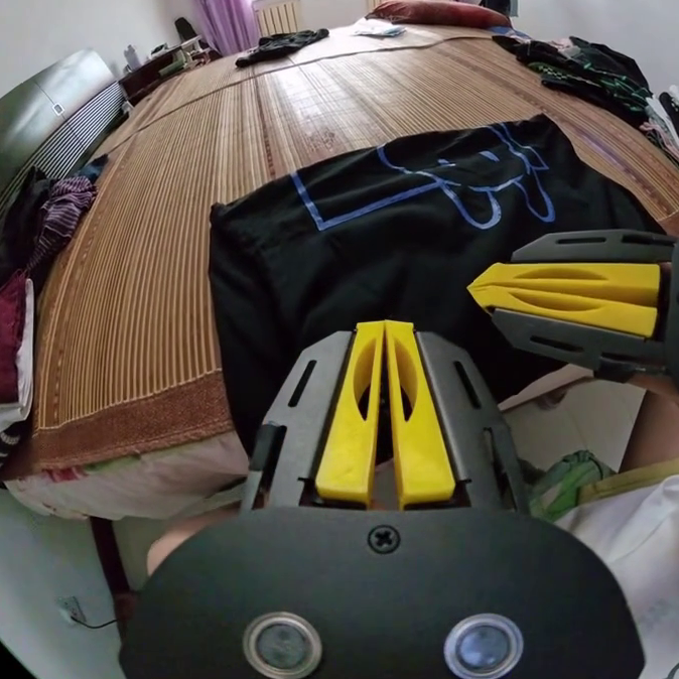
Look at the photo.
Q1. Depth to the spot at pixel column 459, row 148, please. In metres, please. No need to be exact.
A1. 0.42 m

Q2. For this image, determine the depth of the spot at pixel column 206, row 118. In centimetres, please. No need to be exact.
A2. 71 cm

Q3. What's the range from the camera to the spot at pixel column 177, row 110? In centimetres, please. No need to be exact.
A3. 84 cm

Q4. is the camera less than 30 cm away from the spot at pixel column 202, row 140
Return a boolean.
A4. False

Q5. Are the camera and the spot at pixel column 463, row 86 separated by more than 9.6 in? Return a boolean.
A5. True

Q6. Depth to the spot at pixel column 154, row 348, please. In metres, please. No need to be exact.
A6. 0.38 m

